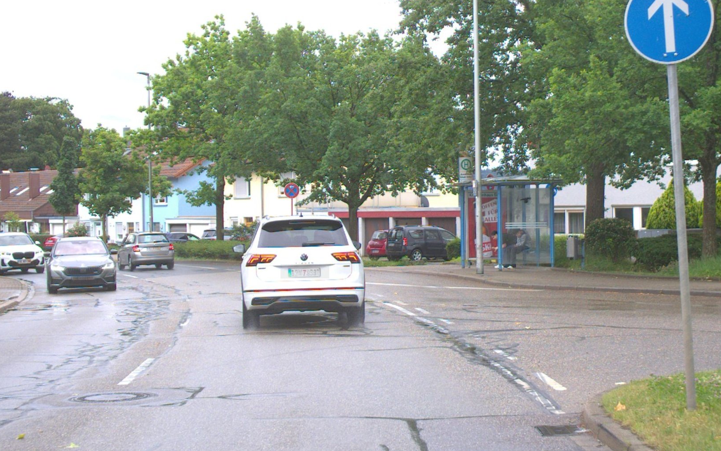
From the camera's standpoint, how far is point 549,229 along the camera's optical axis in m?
41.5

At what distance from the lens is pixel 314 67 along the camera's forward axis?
5932 cm

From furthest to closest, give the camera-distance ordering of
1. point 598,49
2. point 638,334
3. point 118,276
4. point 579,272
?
point 118,276, point 579,272, point 598,49, point 638,334

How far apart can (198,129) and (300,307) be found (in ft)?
170

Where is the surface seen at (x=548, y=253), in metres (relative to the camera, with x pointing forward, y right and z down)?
(41.37, 5.14, 0.77)

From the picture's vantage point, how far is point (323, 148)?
60007 millimetres

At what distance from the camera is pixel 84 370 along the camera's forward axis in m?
16.5

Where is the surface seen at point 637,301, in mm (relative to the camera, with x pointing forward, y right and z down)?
(27138, 4956, 1350)

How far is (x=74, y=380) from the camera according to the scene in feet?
50.3

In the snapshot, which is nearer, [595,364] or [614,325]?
[595,364]

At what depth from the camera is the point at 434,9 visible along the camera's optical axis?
41.7 m

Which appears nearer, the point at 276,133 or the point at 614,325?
the point at 614,325

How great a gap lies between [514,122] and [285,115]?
16252 millimetres

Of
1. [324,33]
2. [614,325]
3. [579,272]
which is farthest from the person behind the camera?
[324,33]

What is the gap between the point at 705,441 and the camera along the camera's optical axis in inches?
351

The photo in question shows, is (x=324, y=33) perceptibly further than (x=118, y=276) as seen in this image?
Yes

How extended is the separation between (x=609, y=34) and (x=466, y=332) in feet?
44.5

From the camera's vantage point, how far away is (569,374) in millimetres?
14532

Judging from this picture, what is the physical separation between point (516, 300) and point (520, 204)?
15.9m

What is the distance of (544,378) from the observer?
46.9 ft

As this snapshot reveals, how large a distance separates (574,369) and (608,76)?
15.4 m

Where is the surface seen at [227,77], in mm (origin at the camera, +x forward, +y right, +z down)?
(70147, -6134, -6790)

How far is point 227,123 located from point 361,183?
602 cm
